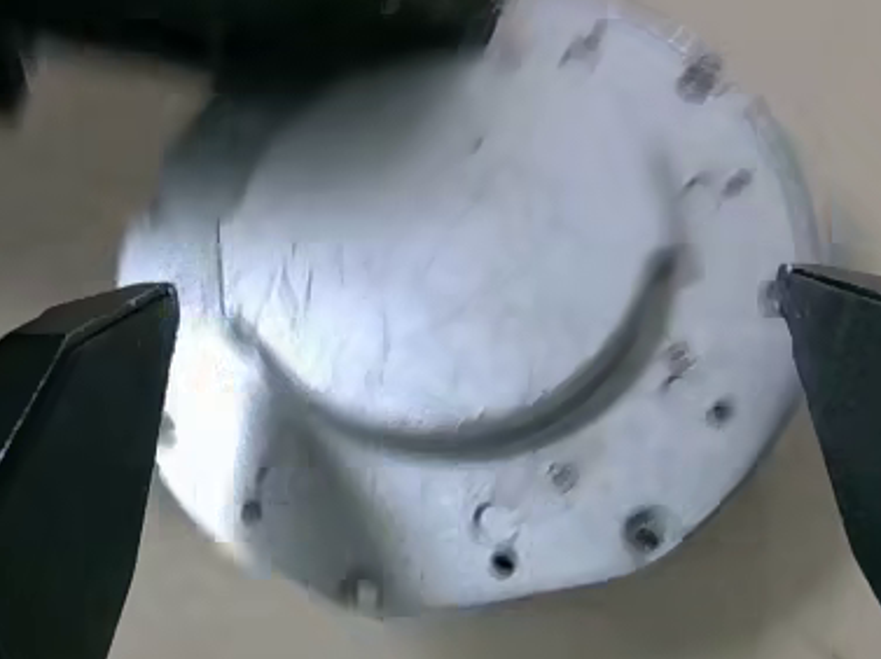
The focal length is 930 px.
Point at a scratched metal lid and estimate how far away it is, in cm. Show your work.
Pixel: (484, 363)
Edges: (390, 70), (573, 586)
Size in the image = √((573 − 390)² + (586 − 70)²) = 547 px
Physical size ≈ 7.0 cm
Distance from the camera = focal length × physical size ÷ size in the image = 930 × 7.0 ÷ 547 = 11.9 cm
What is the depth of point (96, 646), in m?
0.074
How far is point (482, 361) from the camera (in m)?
0.116
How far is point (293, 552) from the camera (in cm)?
11.6
